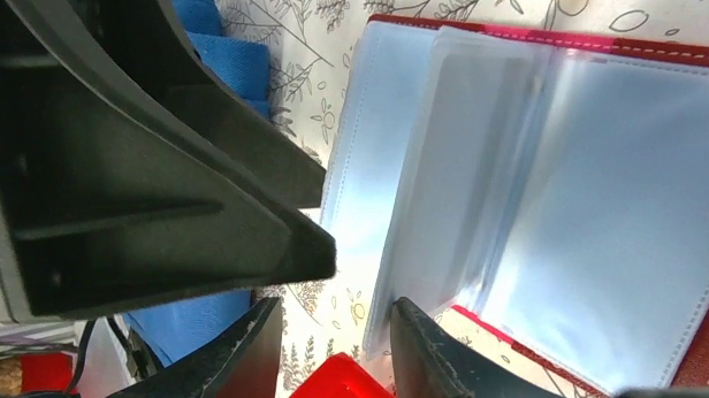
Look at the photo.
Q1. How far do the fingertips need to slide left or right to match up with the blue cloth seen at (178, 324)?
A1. 107 mm to the left

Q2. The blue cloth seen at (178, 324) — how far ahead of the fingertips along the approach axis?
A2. about 92 mm

